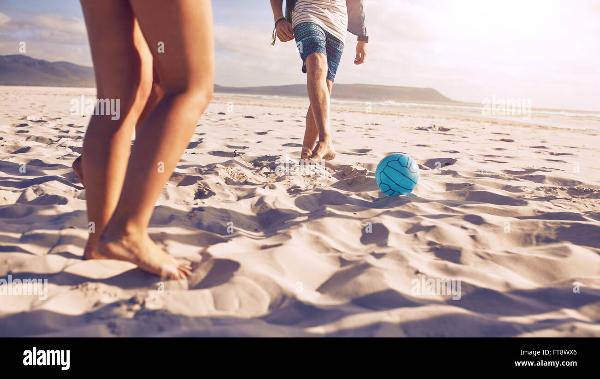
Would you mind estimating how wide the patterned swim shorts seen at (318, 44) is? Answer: For the patterned swim shorts seen at (318, 44), the width is 0.31 meters.
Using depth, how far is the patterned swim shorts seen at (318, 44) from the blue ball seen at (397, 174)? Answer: The actual distance between the patterned swim shorts seen at (318, 44) and the blue ball seen at (397, 174) is close to 0.88 meters.
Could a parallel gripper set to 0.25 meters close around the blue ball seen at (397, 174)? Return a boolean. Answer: true
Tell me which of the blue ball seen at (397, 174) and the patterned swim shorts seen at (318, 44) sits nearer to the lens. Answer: Comparing the blue ball seen at (397, 174) and the patterned swim shorts seen at (318, 44), the smaller distance from the camera belongs to the blue ball.
